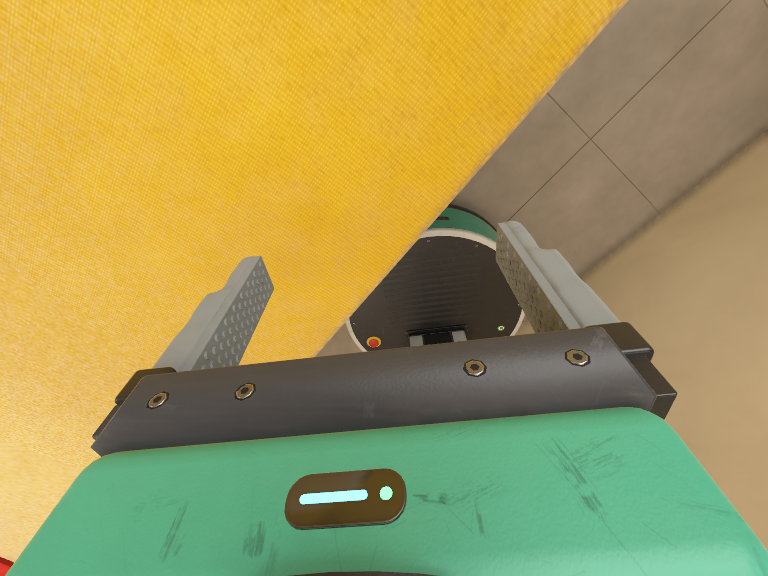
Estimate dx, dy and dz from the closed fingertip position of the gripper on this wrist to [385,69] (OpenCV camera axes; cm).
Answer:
(0.4, -16.1, 10.9)

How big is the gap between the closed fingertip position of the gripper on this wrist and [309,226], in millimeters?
206

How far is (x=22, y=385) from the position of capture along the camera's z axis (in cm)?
49.1

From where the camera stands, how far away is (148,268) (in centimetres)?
37.9

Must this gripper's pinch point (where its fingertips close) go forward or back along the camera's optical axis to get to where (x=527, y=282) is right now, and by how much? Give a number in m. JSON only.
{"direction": "back", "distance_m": 0.041}

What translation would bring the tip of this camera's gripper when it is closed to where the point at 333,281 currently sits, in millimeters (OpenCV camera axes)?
(-55, 7, 224)

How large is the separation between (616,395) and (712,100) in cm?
139.3

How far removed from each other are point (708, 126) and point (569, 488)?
4.708ft

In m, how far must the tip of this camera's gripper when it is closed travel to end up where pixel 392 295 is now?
0.864

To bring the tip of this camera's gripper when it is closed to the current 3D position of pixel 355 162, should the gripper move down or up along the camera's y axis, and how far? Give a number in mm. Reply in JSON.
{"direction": "up", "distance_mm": 101}

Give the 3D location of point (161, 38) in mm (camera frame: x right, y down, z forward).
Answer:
(-171, -192, 262)

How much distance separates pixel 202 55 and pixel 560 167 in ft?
3.576

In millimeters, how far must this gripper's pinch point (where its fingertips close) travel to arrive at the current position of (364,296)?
241

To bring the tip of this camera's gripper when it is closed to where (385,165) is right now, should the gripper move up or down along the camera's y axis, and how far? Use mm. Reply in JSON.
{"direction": "up", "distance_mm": 99}

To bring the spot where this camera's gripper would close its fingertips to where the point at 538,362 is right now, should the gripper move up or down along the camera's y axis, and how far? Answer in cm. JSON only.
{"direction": "down", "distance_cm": 3.0}

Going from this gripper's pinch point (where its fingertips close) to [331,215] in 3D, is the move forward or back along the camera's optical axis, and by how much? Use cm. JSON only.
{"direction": "forward", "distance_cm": 17.9}

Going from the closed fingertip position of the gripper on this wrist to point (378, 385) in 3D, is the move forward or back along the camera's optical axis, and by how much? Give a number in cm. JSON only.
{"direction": "back", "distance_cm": 9.3}

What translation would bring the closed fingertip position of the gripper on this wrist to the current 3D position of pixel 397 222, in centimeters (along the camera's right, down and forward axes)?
(1.6, -5.2, 18.3)

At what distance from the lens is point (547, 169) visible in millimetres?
1080

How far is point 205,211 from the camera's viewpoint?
0.341 m
